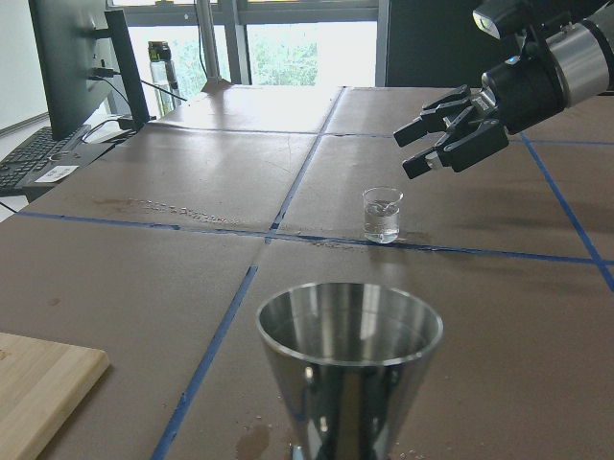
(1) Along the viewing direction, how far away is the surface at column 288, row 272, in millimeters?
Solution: 524
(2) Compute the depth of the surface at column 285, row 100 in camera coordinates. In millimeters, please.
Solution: 1157
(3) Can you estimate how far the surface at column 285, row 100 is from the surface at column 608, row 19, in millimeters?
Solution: 841
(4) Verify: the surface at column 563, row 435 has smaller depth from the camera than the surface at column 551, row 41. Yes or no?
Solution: yes
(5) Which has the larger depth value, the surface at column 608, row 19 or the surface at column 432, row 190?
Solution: surface at column 432, row 190
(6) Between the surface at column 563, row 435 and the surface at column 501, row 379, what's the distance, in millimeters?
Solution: 61
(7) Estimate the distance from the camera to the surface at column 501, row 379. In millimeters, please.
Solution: 383
